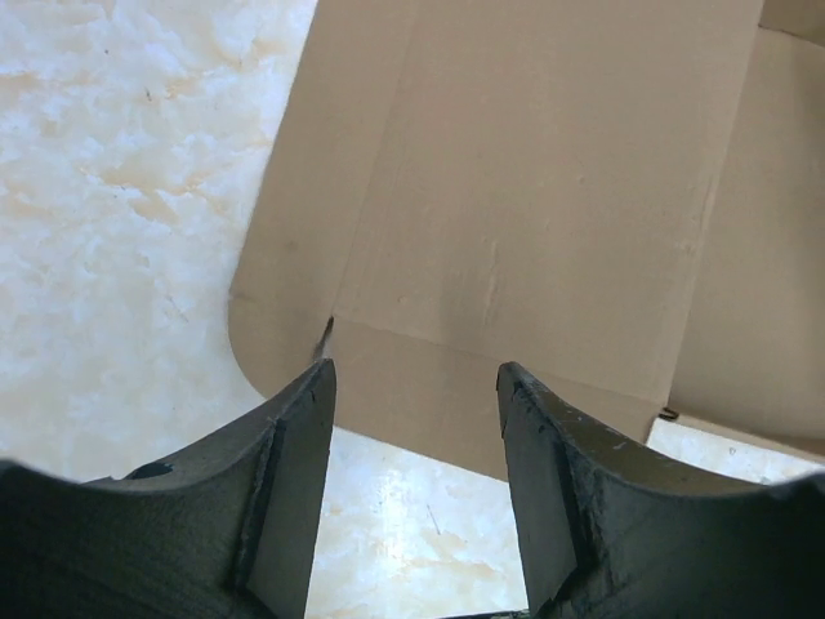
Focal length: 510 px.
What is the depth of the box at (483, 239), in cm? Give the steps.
Real span ~ 28.6 cm
Opposite edges: (248, 239), (725, 239)
Span in the image = 725 - 248 = 477 px
Distance from the camera = focal length * real span / span in the image = 510 * 28.6 / 477 = 30.6 cm
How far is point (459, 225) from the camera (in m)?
0.283
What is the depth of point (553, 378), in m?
0.278
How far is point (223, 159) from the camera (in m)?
0.292
